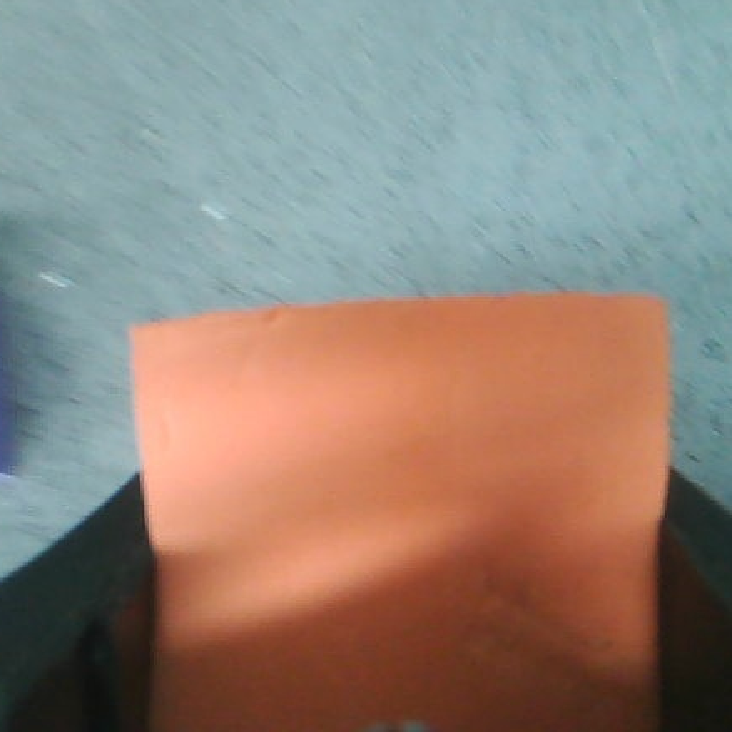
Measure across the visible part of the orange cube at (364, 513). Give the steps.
Actual size ≈ 5.4 cm
Edges: (147, 513), (662, 513)
Apparent size = 662 - 147 = 515 px
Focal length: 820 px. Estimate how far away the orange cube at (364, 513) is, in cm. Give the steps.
Depth = focal length * actual size / apparent size = 820 * 5.4 / 515 = 8.6 cm
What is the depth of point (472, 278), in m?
0.252
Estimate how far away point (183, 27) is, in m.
0.287
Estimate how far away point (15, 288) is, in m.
0.252
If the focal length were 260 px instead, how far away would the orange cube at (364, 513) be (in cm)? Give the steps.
Depth = focal length * actual size / apparent size = 260 * 5.4 / 515 = 2.7 cm
